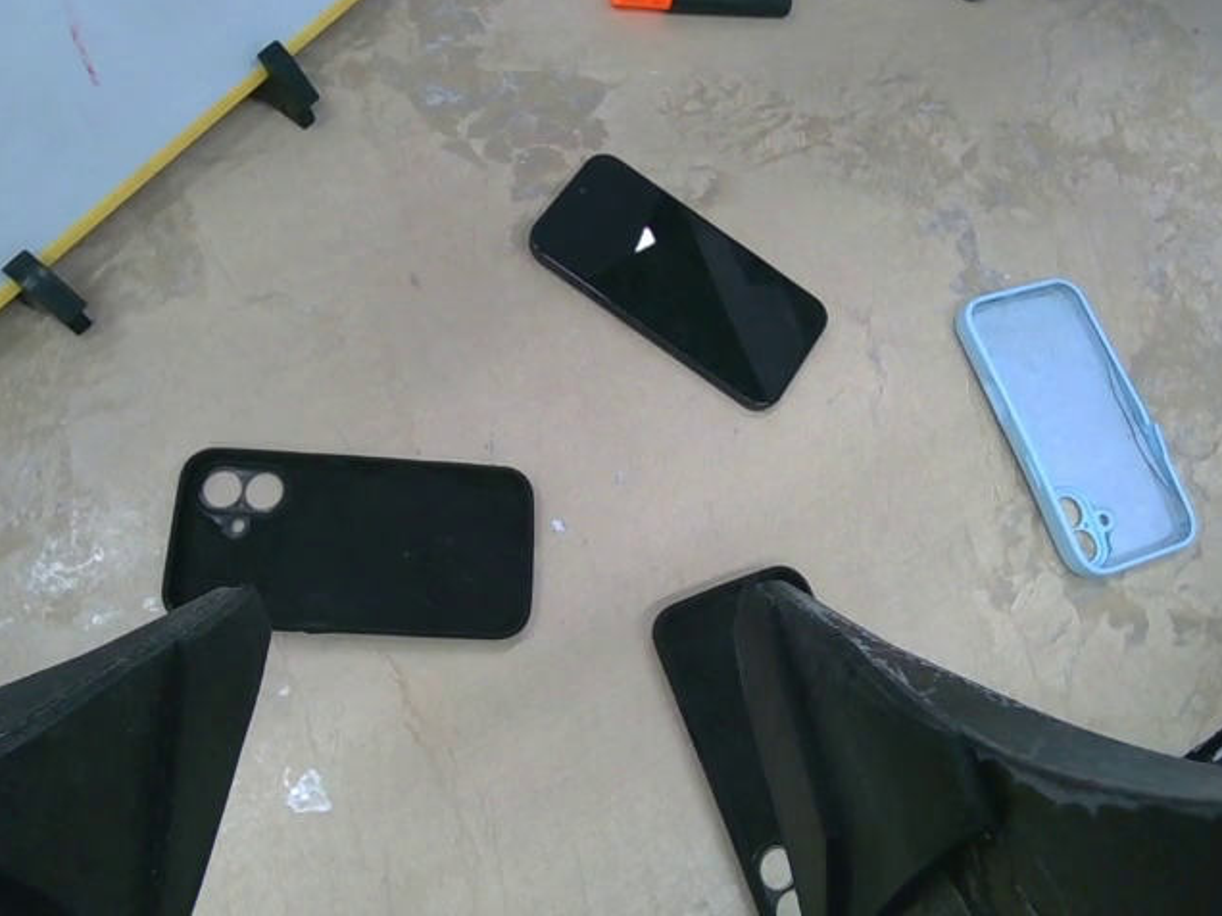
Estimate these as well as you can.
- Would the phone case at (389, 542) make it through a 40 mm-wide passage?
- No
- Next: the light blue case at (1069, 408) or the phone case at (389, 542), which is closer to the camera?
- That would be the phone case.
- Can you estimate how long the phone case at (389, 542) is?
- around 152 mm
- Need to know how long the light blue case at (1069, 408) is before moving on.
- Looks like 153 mm.
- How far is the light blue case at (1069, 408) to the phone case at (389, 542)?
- It's about 352 mm.
